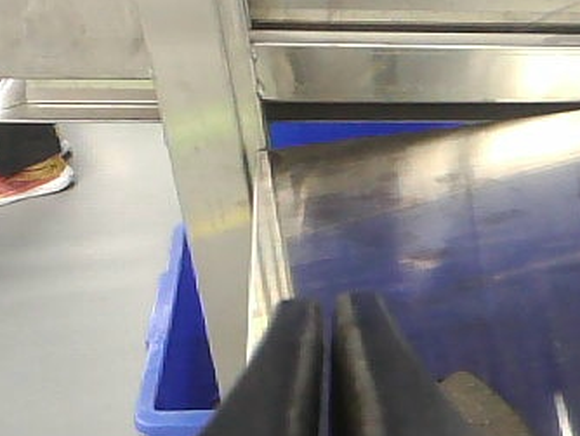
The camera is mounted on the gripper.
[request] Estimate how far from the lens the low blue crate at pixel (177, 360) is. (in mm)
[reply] Around 869 millimeters.
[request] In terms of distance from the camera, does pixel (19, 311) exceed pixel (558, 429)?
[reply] Yes
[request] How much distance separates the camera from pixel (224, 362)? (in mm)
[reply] Roughly 633 millimeters.
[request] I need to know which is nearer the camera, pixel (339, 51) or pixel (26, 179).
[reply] Should be pixel (339, 51).
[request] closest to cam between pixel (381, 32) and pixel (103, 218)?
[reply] Pixel (381, 32) sits closer.
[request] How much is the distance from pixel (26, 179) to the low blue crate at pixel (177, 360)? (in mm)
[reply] My estimate is 1643 millimeters.
